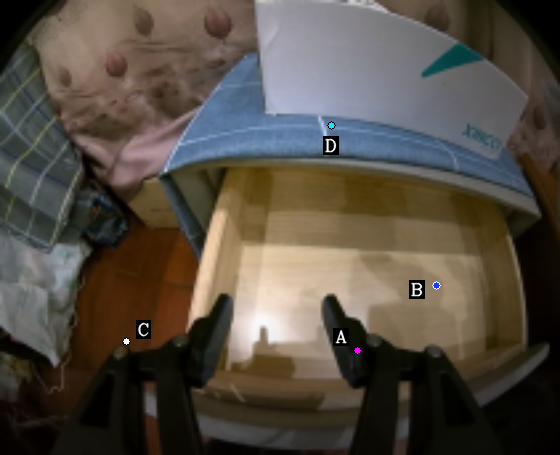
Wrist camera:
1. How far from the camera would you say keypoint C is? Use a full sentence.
In this image, the depth of keypoint C is roughly 49.6 centimeters.
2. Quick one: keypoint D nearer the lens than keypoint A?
no
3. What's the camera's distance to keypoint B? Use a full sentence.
Along the camera's viewing axis, keypoint B is 23.0 centimeters out.
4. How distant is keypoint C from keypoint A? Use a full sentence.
The estimated distance from keypoint C to keypoint A is 71.0 centimeters.
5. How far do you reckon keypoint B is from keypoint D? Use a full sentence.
The distance from keypoint B to keypoint D is 24.4 centimeters.
